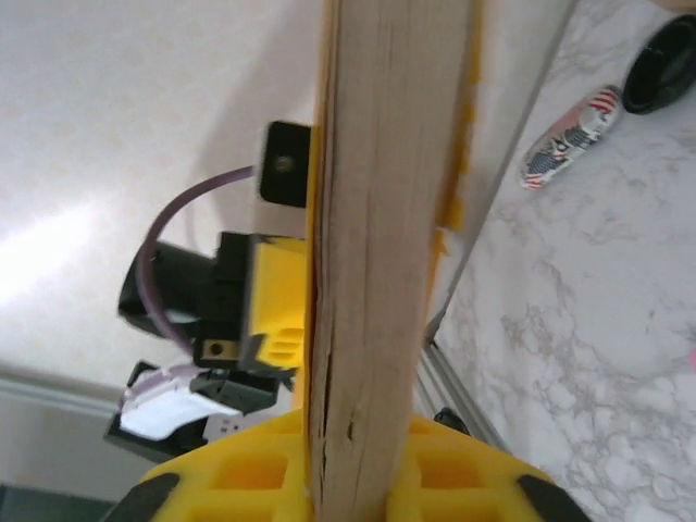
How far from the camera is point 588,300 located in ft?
1.453

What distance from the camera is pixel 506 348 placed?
1.825 ft

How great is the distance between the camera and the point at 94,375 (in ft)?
2.616

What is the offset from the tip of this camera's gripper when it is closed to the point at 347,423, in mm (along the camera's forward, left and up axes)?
(-34, 1, 14)

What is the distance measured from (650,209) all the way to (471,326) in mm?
312

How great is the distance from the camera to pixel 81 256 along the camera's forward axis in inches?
28.25

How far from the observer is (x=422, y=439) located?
7.5 centimetres

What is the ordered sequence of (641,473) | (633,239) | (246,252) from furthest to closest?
(633,239) > (641,473) > (246,252)

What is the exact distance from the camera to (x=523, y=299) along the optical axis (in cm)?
55.1

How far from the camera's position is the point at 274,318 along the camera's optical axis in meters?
0.150

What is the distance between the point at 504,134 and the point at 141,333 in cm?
74.0

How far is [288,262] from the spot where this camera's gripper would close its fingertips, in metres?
0.075

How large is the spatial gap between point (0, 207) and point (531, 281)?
80.8 centimetres

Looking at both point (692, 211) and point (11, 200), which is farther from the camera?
point (11, 200)

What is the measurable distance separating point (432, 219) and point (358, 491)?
40 millimetres

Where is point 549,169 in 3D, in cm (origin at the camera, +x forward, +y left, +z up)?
(53.7, -25.5, 12.0)

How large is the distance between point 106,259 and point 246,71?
1.285 ft

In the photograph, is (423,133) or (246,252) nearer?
(423,133)

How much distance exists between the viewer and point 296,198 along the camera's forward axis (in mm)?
219

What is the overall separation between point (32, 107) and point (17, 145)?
6.4 centimetres

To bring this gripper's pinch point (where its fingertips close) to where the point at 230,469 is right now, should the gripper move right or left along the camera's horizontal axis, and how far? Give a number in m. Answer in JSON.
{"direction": "left", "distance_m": 0.020}

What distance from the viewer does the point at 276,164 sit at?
216 mm

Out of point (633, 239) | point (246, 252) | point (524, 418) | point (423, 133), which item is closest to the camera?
point (423, 133)

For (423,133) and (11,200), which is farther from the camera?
(11,200)

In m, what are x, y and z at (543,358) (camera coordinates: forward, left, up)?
(0.484, -0.222, -0.107)

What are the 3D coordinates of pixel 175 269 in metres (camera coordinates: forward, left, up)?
(0.269, 0.108, -0.003)

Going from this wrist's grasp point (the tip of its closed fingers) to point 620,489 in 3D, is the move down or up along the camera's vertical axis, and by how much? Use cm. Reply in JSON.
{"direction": "down", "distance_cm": 15.0}
